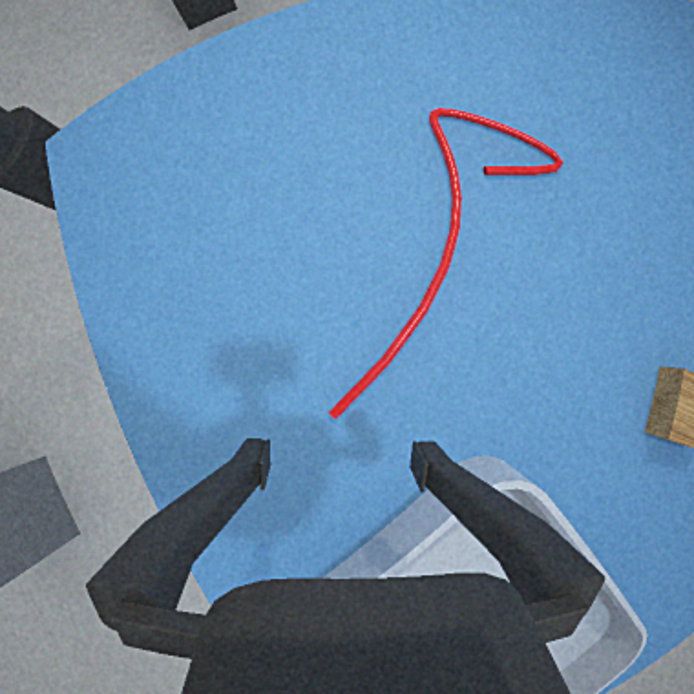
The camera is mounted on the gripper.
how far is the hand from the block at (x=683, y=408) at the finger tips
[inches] 10.9 inches
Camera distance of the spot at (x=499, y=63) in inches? 8.3 inches
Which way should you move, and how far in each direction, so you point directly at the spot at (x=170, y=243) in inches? left: 4.6 inches / up: 3.6 inches
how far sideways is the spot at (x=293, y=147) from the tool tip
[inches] left: 1.1 inches
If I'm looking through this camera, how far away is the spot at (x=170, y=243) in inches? 10.1 inches
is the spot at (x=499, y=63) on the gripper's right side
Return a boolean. true
